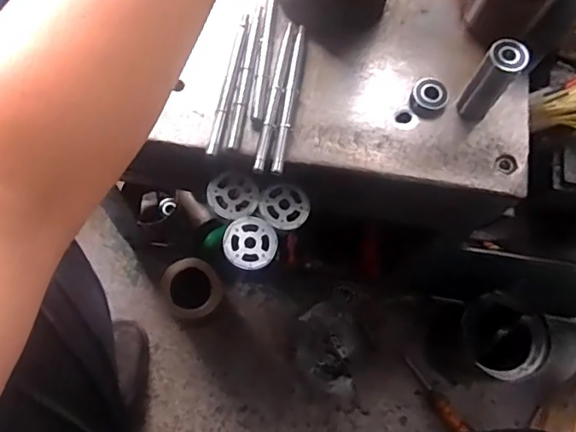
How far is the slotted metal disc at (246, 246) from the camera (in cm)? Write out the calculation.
Edge pixels: (221, 243), (278, 243)
True span: about 5.6 cm
Apparent span = 278 - 221 = 57 px
Focal length: about 550 px
Distance from the camera = focal length * true span / apparent span = 550 * 5.6 / 57 = 54.0 cm
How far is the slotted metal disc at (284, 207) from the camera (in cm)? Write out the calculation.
Edge pixels: (258, 207), (310, 207)
True span: about 5.3 cm
Apparent span = 310 - 258 = 52 px
Distance from the camera = focal length * true span / apparent span = 550 * 5.3 / 52 = 56.1 cm
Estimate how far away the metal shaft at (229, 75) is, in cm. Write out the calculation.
Edge pixels: (249, 14), (211, 155)
True span: about 14.3 cm
Apparent span = sqrt((249 - 211)^2 + (155 - 14)^2) = 146 px
Distance from the camera = focal length * true span / apparent span = 550 * 14.3 / 146 = 53.9 cm
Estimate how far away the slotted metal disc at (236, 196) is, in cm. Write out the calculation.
Edge pixels: (205, 194), (260, 194)
True span: about 5.5 cm
Apparent span = 260 - 205 = 55 px
Distance from the camera = focal length * true span / apparent span = 550 * 5.5 / 55 = 55.0 cm
